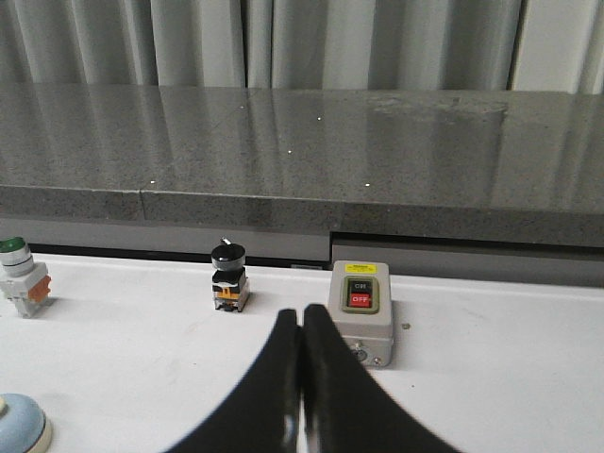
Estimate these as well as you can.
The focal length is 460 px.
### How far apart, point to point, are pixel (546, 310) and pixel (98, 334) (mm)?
456

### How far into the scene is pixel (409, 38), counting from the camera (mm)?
1056

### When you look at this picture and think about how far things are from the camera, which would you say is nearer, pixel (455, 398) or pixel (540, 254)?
pixel (455, 398)

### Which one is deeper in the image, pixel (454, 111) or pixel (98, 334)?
pixel (454, 111)

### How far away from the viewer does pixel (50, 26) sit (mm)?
1134

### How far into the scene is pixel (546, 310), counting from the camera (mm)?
487

